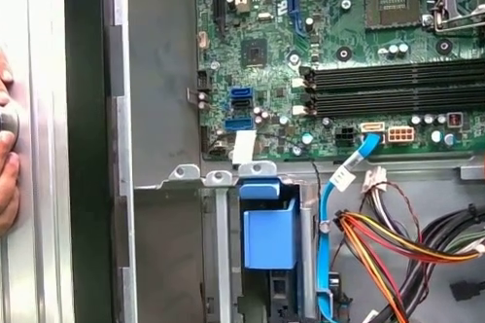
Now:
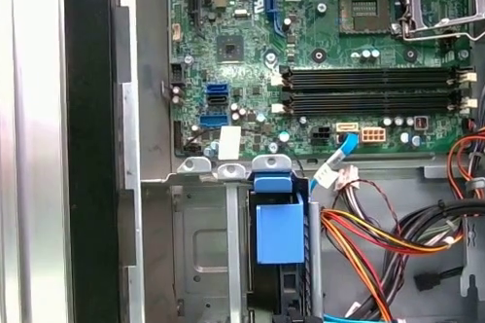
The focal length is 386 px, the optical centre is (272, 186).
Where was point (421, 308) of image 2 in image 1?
[462, 320]
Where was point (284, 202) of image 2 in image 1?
[273, 208]
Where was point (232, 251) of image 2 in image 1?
[222, 255]
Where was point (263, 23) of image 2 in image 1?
[287, 25]
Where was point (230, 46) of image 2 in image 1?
[255, 50]
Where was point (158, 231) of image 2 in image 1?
[183, 231]
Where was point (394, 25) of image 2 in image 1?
[425, 16]
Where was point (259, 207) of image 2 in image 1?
[246, 213]
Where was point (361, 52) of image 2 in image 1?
[388, 47]
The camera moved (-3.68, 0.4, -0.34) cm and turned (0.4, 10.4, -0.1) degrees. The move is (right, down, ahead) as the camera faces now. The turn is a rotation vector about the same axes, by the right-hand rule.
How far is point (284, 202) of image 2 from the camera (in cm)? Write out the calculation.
In image 1: (273, 208)
Lens distortion: small
Without the rotation = (273, 208) rotated by (-0.4, -10.4, 0.1) degrees = (202, 211)
Shift in x = 202 - 284 = -82 px
Pixels from centre = 202 - 272 = -70 px
Depth = (focal length * move right - pixels from centre * move ahead) / shift = (386 * (-3.68) - (-70) * (-0.34)) / (-82) = (-1420.48 - 23.8) / (-82) = -1444.28 / (-82) = 17.6 cm
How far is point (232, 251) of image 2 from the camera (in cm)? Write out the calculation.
In image 1: (222, 255)
Lens distortion: small
Without the rotation = (222, 255) rotated by (-0.4, -10.4, 0.1) degrees = (148, 261)
Shift in x = 148 - 232 = -84 px
Pixels from centre = 148 - 272 = -124 px
Depth = (focal length * move right - pixels from centre * move ahead) / shift = (386 * (-3.68) - (-124) * (-0.34)) / (-84) = (-1420.48 - 42.16) / (-84) = -1462.64 / (-84) = 17.4 cm
